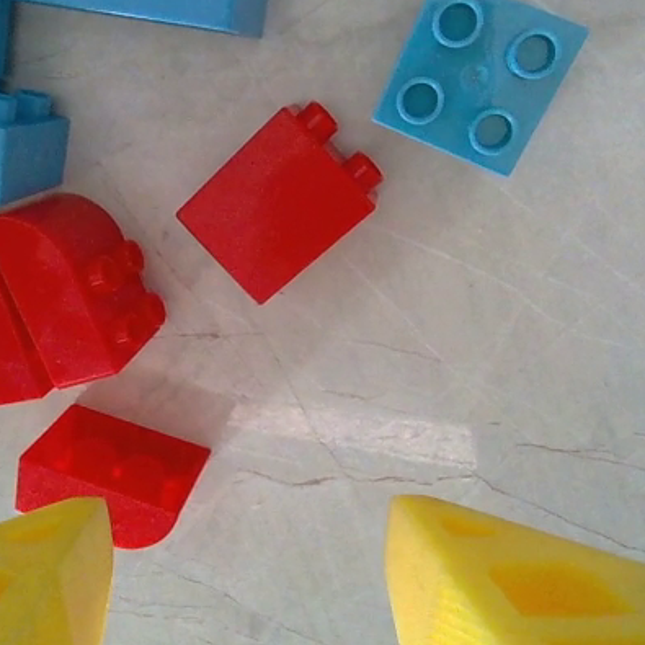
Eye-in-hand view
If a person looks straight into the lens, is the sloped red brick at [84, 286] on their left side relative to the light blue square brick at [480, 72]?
No.
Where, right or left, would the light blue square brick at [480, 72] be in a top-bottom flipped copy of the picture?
Right.
